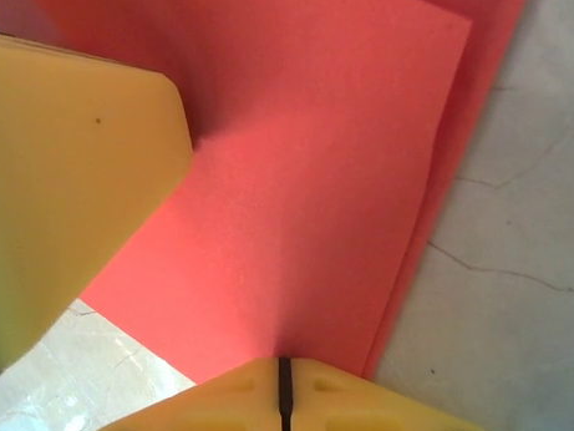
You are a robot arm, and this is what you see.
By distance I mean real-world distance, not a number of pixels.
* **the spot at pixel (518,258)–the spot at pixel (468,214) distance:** 8 mm
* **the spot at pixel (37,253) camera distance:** 50 mm
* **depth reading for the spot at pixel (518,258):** 61 mm
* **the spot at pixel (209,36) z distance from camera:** 68 mm
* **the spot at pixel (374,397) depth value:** 74 mm
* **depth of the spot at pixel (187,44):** 71 mm
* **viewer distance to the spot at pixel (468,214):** 62 mm
